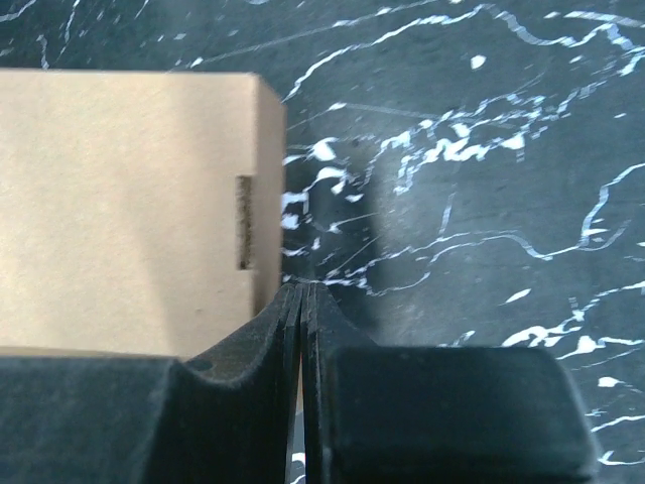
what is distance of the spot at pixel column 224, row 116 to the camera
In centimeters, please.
approximately 11.8 centimeters
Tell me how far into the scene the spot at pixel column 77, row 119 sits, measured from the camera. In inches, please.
approximately 4.7 inches
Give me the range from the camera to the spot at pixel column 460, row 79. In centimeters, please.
approximately 16.4 centimeters
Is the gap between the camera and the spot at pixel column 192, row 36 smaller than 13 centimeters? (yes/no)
no
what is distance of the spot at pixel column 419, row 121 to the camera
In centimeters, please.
approximately 16.8 centimeters
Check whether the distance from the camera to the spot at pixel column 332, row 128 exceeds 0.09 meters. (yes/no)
yes
